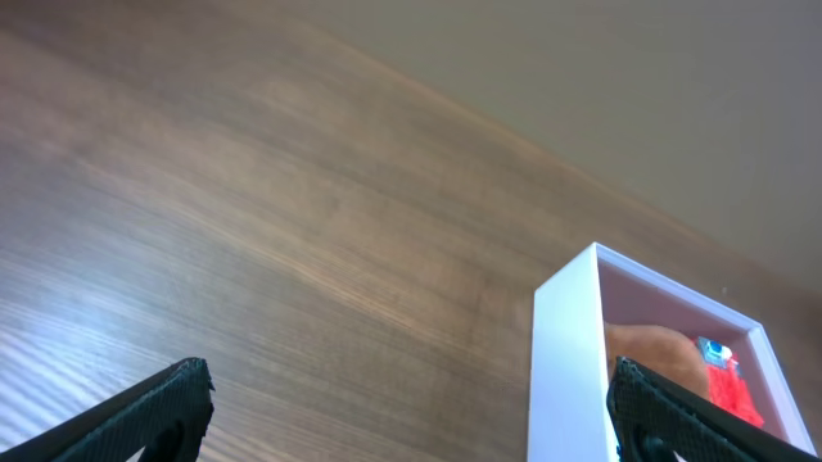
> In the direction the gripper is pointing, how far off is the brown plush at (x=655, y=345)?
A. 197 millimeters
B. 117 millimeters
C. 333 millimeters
A
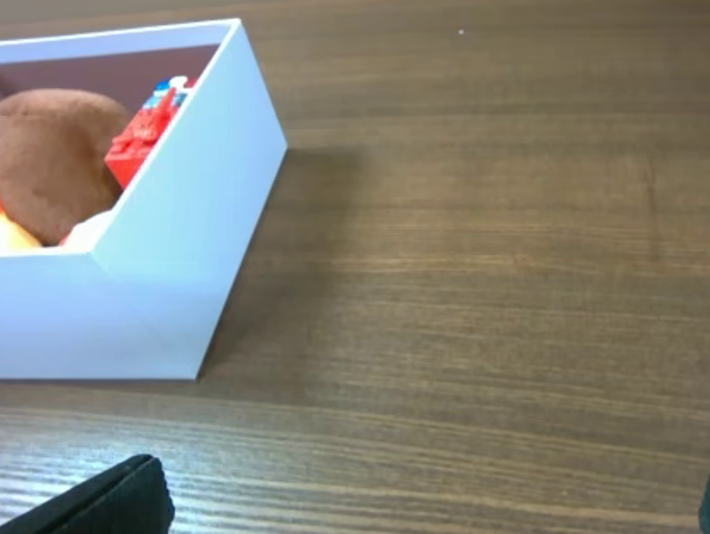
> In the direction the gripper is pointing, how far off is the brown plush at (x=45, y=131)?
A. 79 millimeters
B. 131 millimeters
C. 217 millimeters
C
